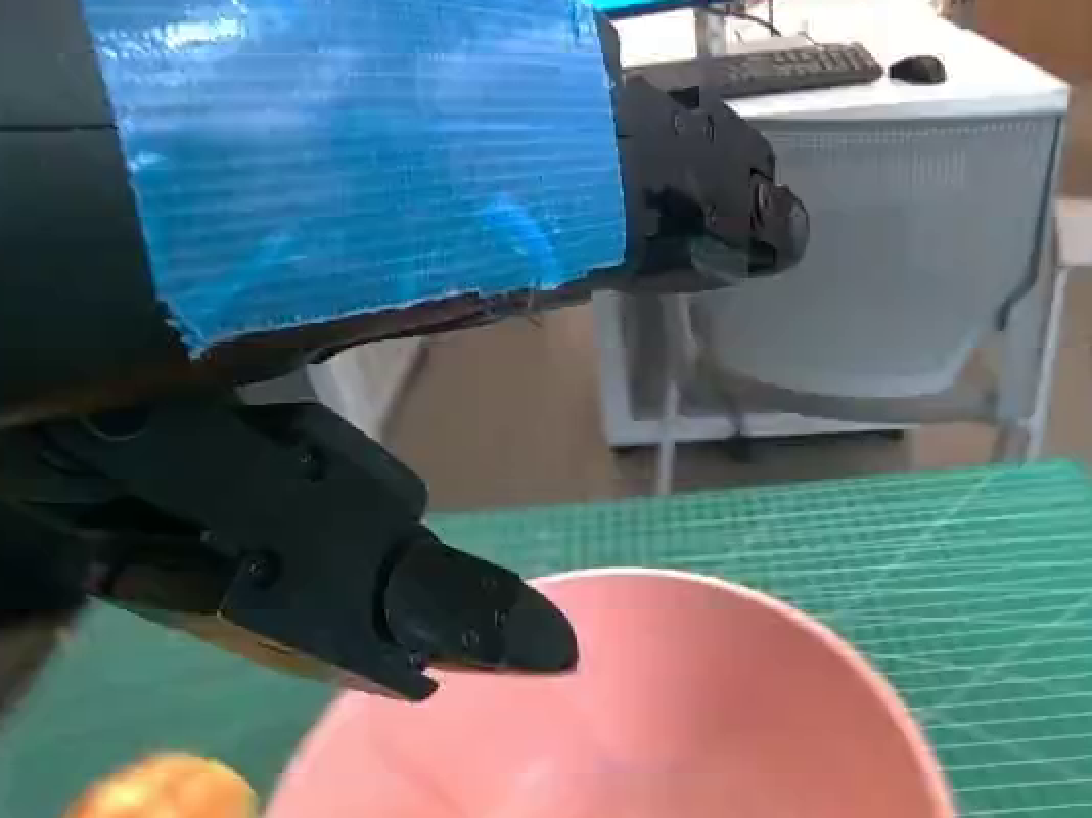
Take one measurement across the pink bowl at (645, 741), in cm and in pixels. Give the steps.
Physical size ≈ 19.1 cm
Edge pixels: (307, 736), (925, 736)
Size in the image = 925 - 307 = 618 px
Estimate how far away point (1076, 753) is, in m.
0.33
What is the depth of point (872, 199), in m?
0.92
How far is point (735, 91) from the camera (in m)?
1.03
